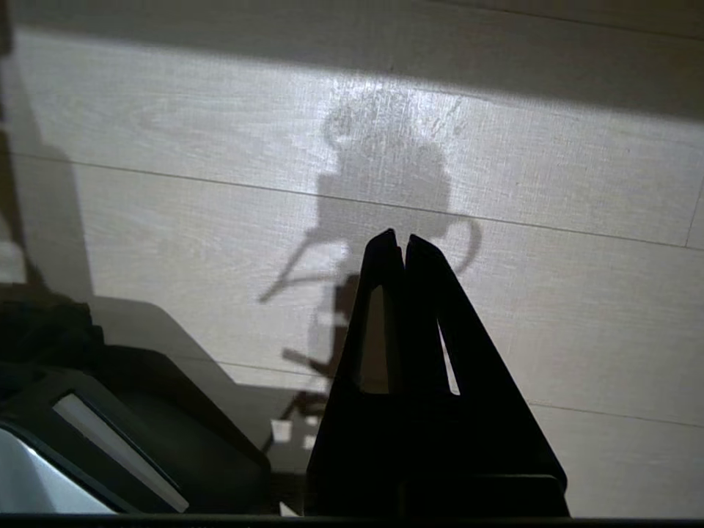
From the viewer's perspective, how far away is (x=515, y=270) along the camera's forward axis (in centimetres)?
48.8

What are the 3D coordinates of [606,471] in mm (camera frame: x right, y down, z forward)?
(293, 240, 530)

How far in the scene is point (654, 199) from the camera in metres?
0.47

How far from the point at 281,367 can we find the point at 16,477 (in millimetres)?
270

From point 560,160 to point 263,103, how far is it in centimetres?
30.0

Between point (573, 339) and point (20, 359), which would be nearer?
point (20, 359)

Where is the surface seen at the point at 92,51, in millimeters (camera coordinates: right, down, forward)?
(-254, -207, 463)

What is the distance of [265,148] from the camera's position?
475 millimetres

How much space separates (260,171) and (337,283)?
13.9 cm

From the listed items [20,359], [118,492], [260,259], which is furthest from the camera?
[260,259]

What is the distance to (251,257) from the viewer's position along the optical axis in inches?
19.59

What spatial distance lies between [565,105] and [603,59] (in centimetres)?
5.5

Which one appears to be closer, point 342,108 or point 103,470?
point 103,470

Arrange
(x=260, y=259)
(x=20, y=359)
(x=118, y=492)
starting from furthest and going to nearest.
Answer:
(x=260, y=259) → (x=20, y=359) → (x=118, y=492)

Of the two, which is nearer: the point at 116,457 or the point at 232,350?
the point at 116,457

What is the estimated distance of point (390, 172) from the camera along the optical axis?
474 millimetres

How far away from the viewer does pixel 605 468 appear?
0.53 meters

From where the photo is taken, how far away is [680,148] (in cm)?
45.6

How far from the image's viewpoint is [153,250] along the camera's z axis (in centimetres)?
50.2

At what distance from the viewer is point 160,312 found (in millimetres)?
515

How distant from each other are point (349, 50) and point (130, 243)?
0.30 m

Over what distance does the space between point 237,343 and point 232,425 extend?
10.0 centimetres

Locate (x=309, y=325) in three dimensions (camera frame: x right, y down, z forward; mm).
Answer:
(-46, 66, 510)
